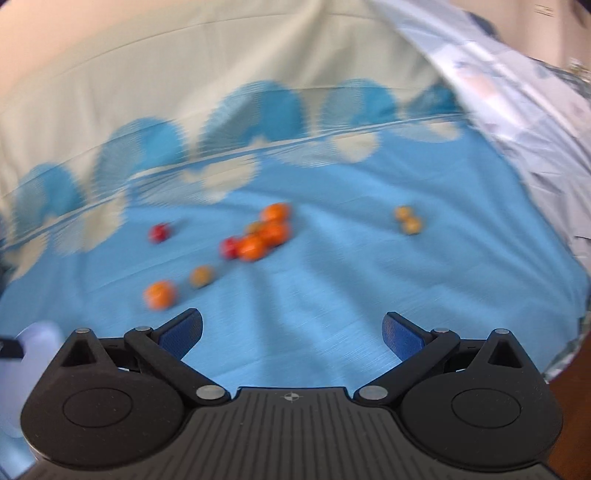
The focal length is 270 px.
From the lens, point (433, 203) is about 41.3 cm away.
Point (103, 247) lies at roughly 45.0 cm from the camera.
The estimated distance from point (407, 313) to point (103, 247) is 52.9 cm.
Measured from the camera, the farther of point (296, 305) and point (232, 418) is point (296, 305).
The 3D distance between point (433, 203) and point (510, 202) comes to 17.1 cm.
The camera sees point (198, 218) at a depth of 46.9 cm.
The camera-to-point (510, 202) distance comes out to 39.0 cm.
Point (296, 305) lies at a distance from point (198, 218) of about 26.1 cm.
